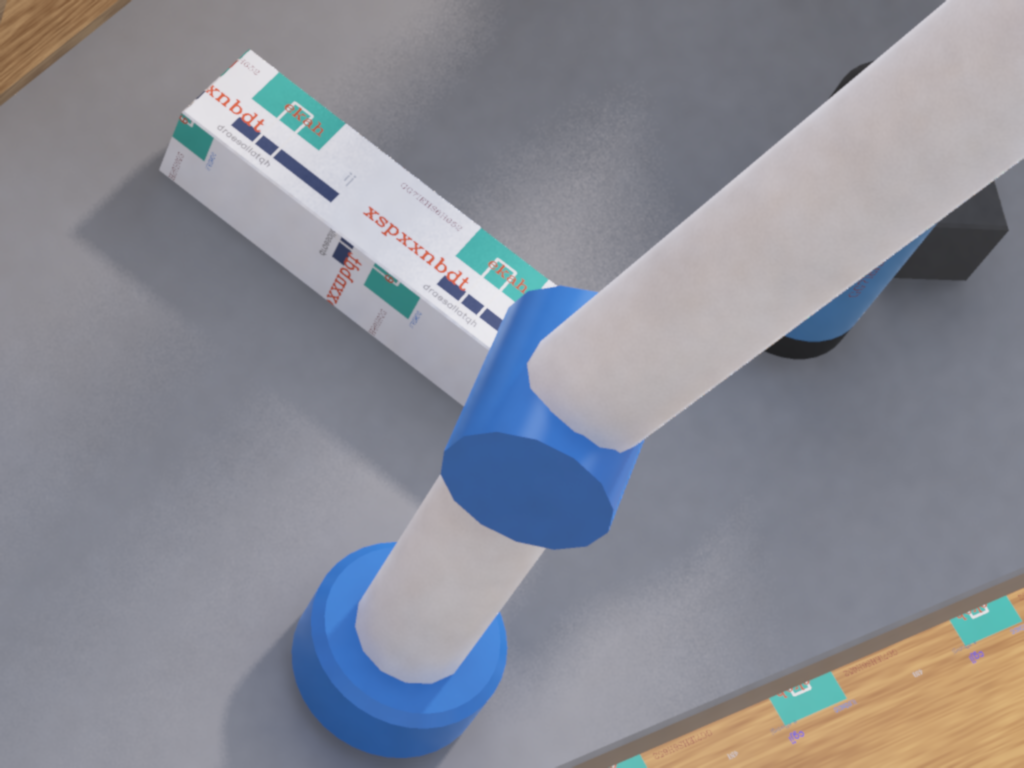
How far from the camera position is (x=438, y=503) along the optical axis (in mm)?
913

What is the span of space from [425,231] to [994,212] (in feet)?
0.854

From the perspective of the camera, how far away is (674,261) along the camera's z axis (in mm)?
784

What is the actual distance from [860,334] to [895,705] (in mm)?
1096

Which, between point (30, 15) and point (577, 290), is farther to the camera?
point (30, 15)

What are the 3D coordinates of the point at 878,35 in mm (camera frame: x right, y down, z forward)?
(169, -160, 1277)

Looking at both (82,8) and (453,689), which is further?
(82,8)

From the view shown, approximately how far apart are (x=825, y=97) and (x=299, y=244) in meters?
0.284

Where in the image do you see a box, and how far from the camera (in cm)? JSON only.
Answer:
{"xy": [348, 221], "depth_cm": 107.4}

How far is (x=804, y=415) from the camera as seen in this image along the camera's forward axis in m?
1.152

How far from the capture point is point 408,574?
37.12 inches

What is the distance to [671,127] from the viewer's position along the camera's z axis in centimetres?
120.8

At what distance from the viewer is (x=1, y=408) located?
1.031 m

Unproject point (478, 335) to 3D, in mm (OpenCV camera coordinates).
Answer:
(-13, -19, 1067)

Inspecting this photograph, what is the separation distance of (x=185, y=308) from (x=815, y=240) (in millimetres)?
399

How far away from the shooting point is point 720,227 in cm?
76.5

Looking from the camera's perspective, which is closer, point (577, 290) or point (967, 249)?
point (577, 290)

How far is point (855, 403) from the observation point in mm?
1164
